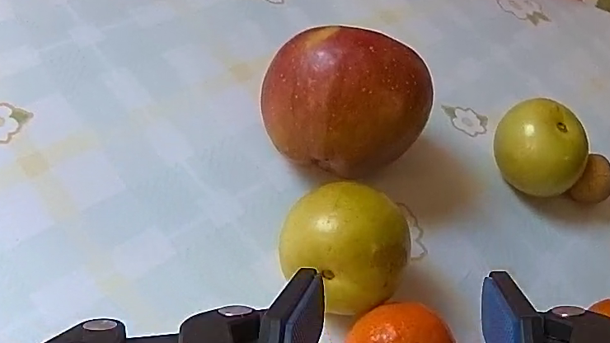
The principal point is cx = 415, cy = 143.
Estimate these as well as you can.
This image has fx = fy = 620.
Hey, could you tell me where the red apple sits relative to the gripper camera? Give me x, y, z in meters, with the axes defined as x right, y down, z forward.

(-0.020, -0.016, 0.229)

